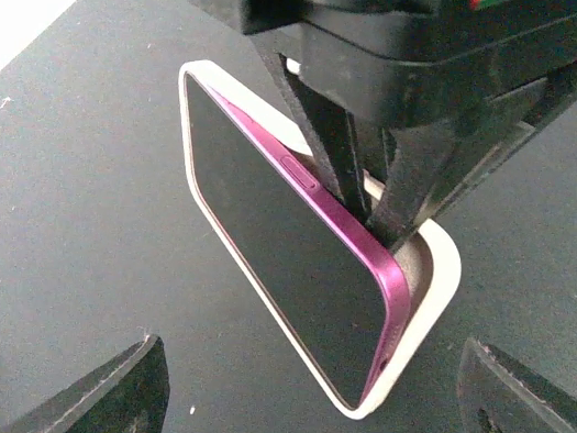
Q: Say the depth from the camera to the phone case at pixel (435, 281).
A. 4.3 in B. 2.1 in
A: A
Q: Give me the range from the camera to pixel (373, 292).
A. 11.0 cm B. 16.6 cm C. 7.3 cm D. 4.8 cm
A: A
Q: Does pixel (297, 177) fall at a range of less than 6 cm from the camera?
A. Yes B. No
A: B
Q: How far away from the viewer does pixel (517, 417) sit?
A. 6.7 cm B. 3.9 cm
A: A
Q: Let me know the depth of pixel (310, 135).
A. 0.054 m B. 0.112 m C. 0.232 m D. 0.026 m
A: B
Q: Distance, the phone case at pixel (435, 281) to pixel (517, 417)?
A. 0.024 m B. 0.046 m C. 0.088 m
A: B
